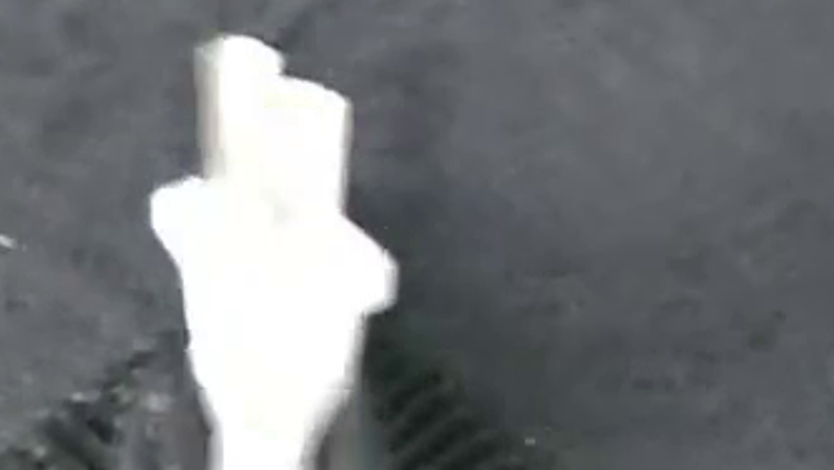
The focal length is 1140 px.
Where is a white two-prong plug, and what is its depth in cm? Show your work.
Pixel: (267, 285)
Endpoints: (184, 316), (397, 278)
Size in pixels = √((397 − 184)² + (316 − 278)²) = 216 px
Real size ≈ 2.1 cm
Depth = focal length × real size / size in pixels = 1140 × 2.1 / 216 = 11.1 cm
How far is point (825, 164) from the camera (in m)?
0.109
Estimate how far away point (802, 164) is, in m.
0.109
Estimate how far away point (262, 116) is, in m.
0.105
